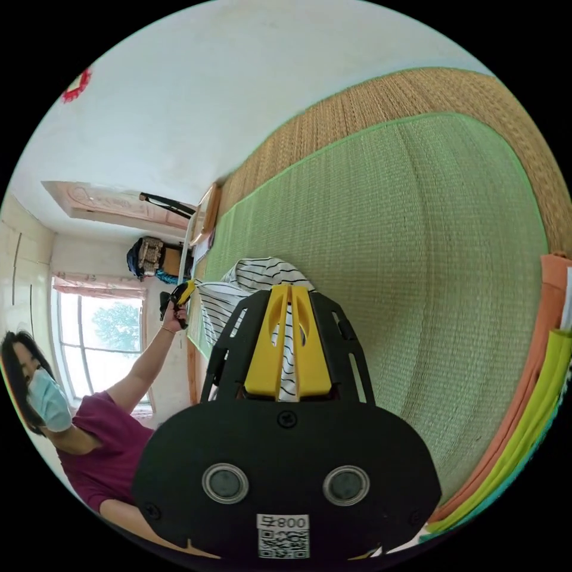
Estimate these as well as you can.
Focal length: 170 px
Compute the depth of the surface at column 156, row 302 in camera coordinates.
2467 mm
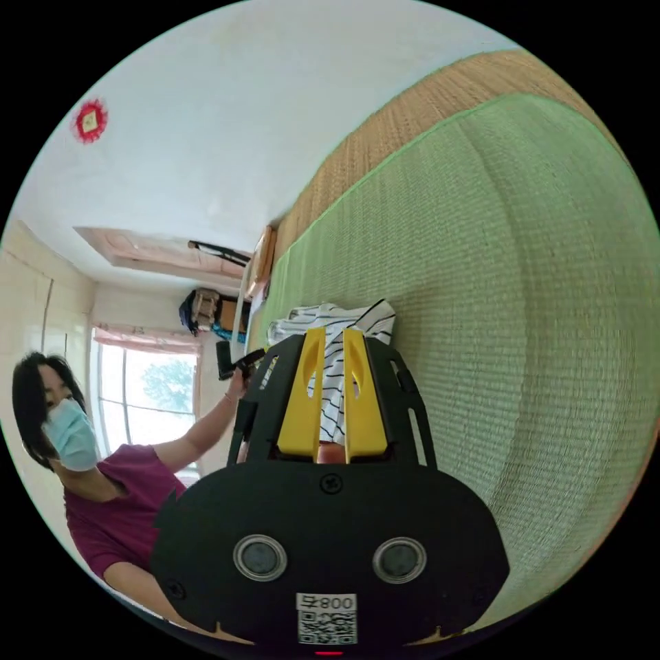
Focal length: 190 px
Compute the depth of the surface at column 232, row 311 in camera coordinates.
2380 mm
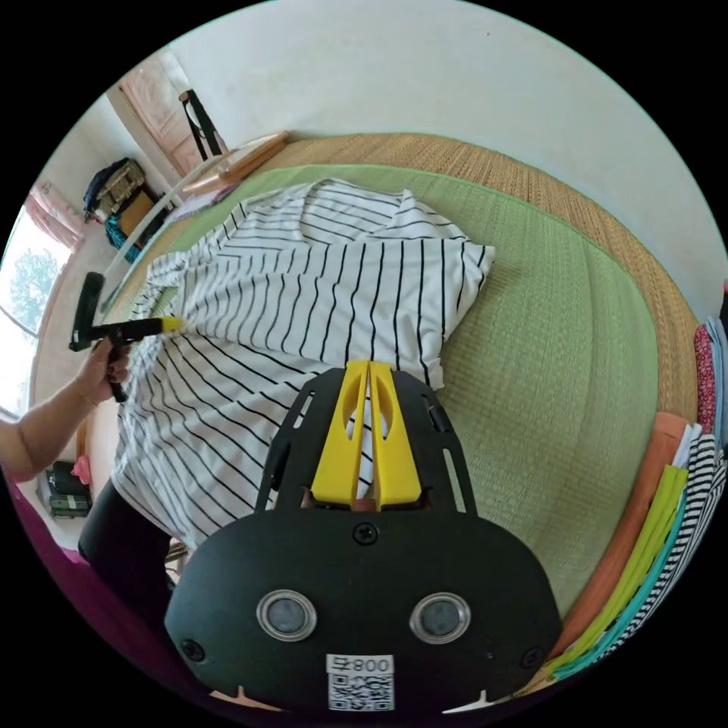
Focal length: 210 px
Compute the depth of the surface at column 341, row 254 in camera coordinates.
246 mm
